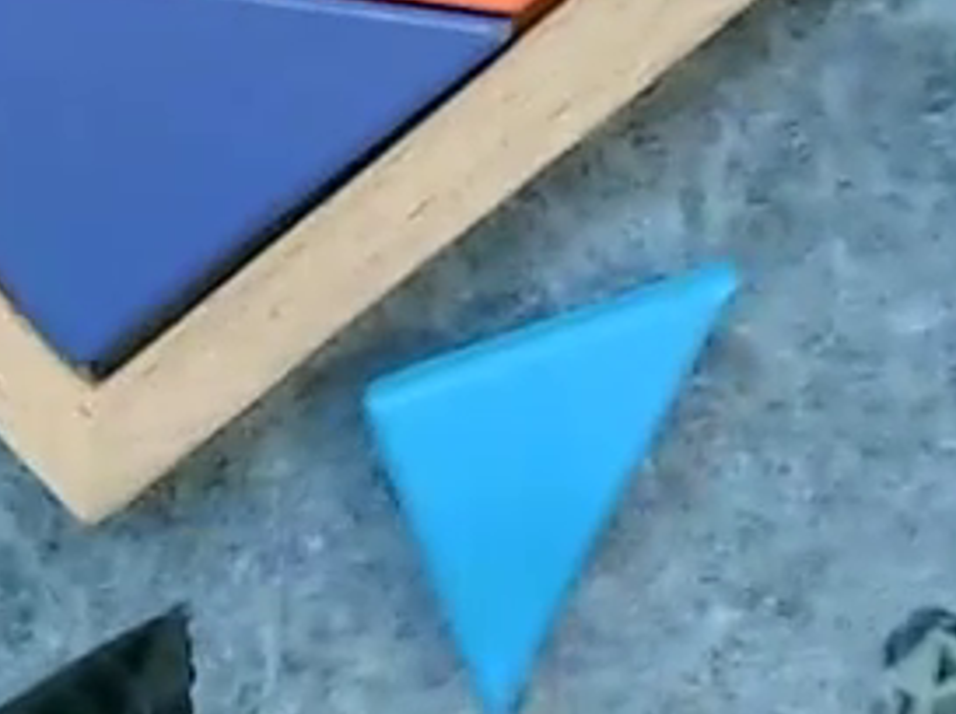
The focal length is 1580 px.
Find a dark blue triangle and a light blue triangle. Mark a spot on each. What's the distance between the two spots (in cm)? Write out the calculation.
Dark blue triangle: at (96, 103), depth ≈ 13.2 cm
Light blue triangle: at (534, 456), depth ≈ 14.0 cm
Difference across the image ≈ 4.8 cm
Depth difference = 14.0 - 13.2 = 0.8 cm
Distance = sqrt(difference across the image^2 + depth difference^2) = sqrt(4.8^2 + 0.8^2) = 4.9 cm
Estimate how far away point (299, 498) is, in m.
0.152
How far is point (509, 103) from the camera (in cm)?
13.1
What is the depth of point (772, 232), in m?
0.142
